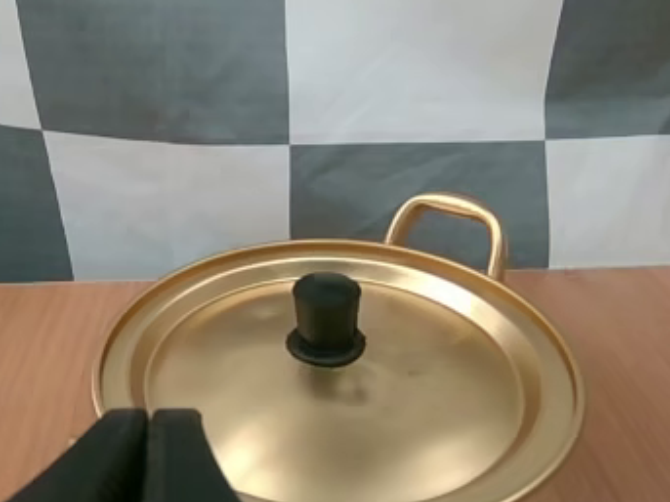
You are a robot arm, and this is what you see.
Q1. What's the camera's distance to point 626,489?
A1. 32.3 cm

Q2. Along the viewing direction, how far away is point 362,159?
A2. 46.0 cm

Q3. camera to point 354,251 distance pls
A3. 34.5 cm

Q4. Which is closest to the camera between point 526,98 and point 4,434?
A4. Point 4,434

Q5. At what distance from the camera does point 663,186 appear?
A5. 48.7 cm

Q6. If I'm looking through this camera, how far away is point 524,116?
A6. 47.4 cm

